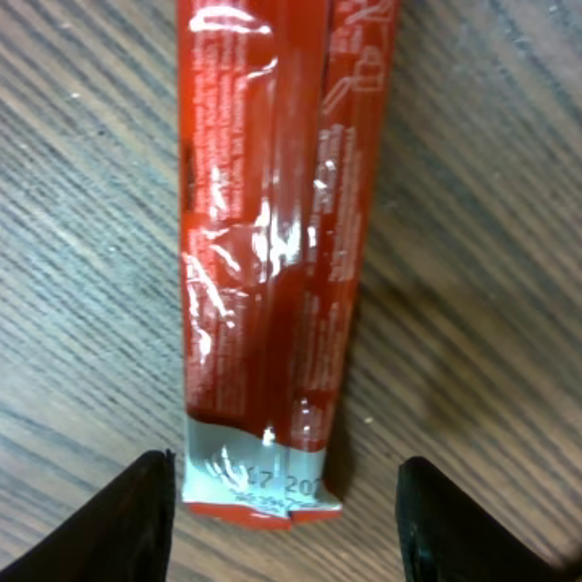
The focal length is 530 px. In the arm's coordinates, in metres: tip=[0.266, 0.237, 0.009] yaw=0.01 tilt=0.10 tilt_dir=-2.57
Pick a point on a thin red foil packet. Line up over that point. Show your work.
Thin red foil packet: at (285, 59)
Where the gripper would land: (286, 469)
Gap right in the picture ≈ 0.000 m
Gap up in the picture ≈ 0.070 m
Picture right, in the arm's axes = (cos(yaw), sin(yaw)) = (cos(0.01), sin(0.01)) = (1.000, 0.010)
Picture up, in the arm's axes = (-sin(yaw), cos(yaw)) = (-0.010, 1.000)
Move = gap right × picture right + gap up × picture up = 0.000 × (1.000, 0.010) + 0.070 × (-0.010, 1.000) = (-0.001, 0.070) m
Goal = tip + move = (0.266, 0.237) + (-0.001, 0.070) = (0.265, 0.307) m
Distance to move = √((-0.001)² + 0.070²) = 0.070 m
Lined up before moving (within 0.02 m)? 0.070 ≥ 0.02, so no
